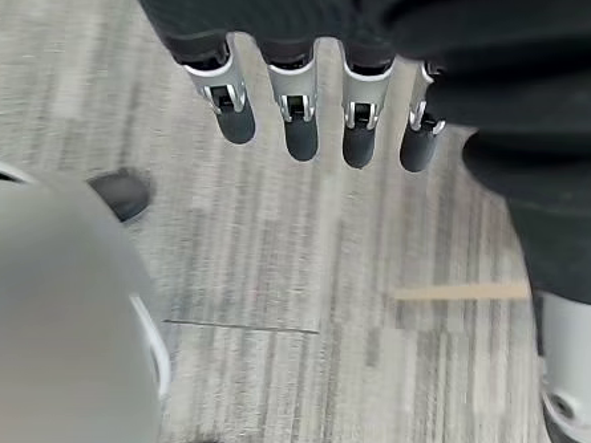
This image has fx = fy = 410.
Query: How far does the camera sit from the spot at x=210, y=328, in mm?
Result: About 605 mm.
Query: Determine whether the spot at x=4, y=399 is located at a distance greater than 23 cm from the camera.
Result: No.
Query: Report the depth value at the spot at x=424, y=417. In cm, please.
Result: About 65.8 cm.
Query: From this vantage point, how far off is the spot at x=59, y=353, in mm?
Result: About 163 mm.
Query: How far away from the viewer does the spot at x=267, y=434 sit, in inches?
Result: About 23.5 in.
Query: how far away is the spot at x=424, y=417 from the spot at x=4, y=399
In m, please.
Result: About 0.657 m.
